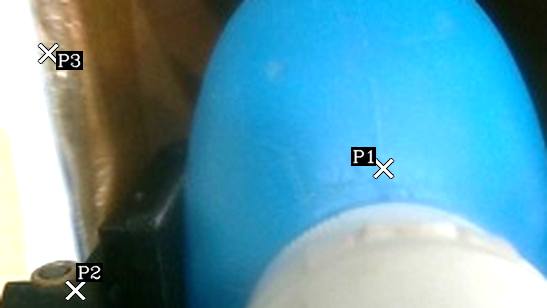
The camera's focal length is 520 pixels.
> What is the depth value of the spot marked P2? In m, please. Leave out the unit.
0.070
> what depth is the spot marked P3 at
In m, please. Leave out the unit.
0.083
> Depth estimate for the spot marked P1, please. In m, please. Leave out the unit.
0.071
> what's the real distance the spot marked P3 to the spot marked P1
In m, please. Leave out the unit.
0.054
